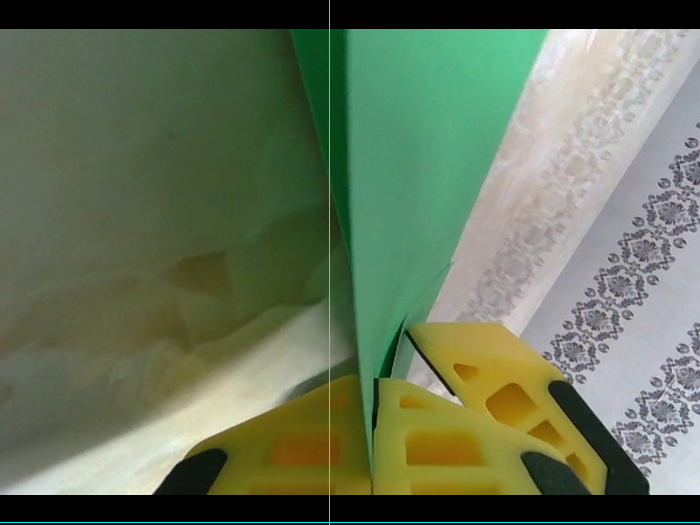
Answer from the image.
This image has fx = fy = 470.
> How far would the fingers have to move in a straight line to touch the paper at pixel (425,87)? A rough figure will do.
6 cm
